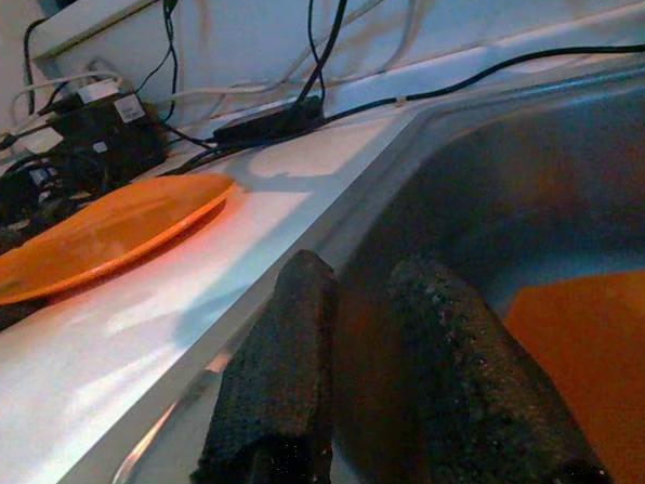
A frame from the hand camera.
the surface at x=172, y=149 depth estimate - 0.65 m
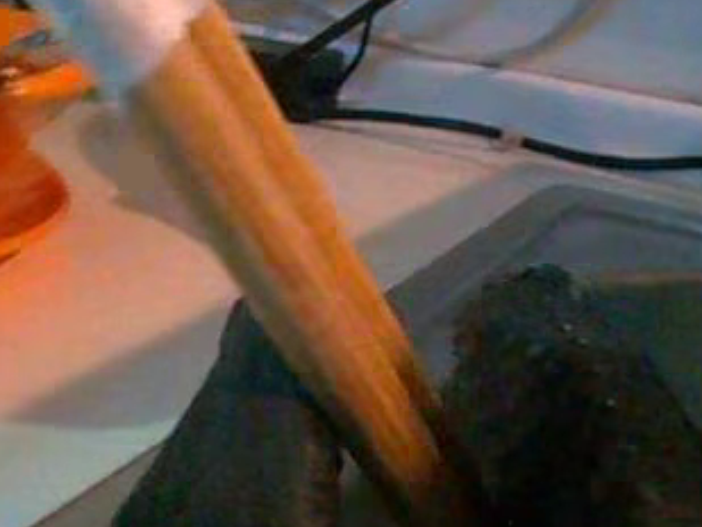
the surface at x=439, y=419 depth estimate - 0.08 m
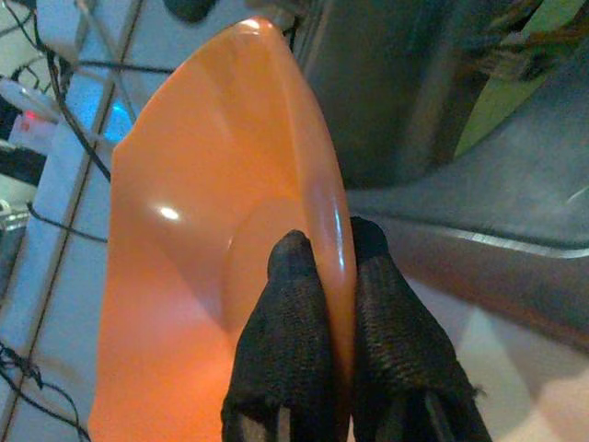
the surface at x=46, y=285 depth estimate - 0.45 m
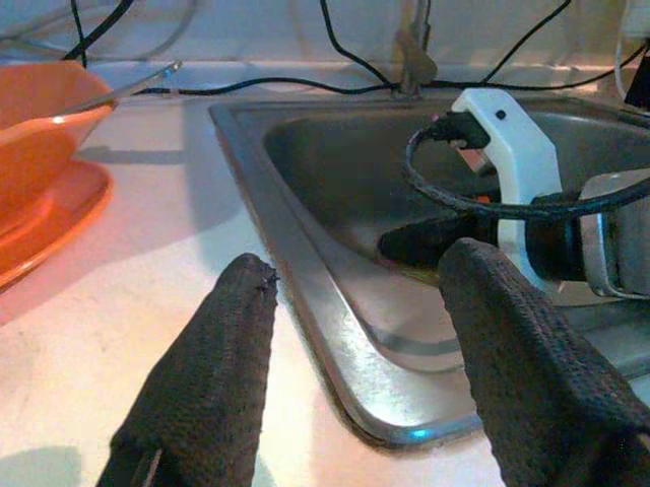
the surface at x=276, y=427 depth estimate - 0.13 m
